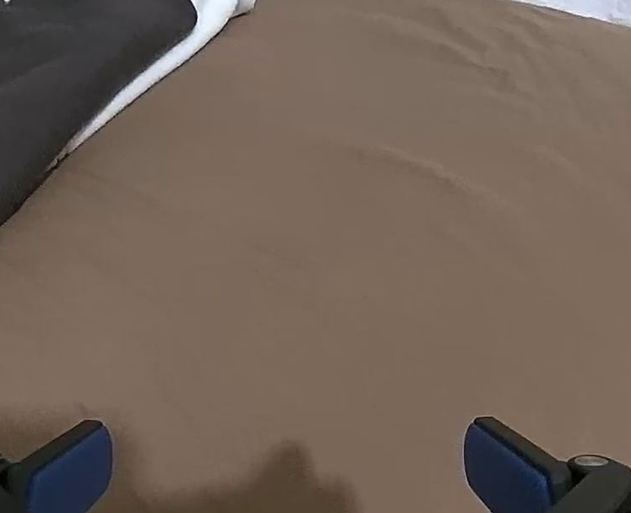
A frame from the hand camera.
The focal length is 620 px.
Prompt: Range to point (370, 188) (metres)?
Response: 0.36 m.

Prompt: Please tell me the depth of point (77, 57) as seen from the camera. Use metres.
Response: 0.45 m.

Prompt: What's the camera depth reading for point (40, 333) (metres)?
Response: 0.30 m.

Prompt: Which is closest to the camera between point (304, 405) and point (481, 131)?
Response: Point (304, 405).

Prompt: Looking at this photo, what's the depth of point (268, 423) (metres)?
Response: 0.26 m.

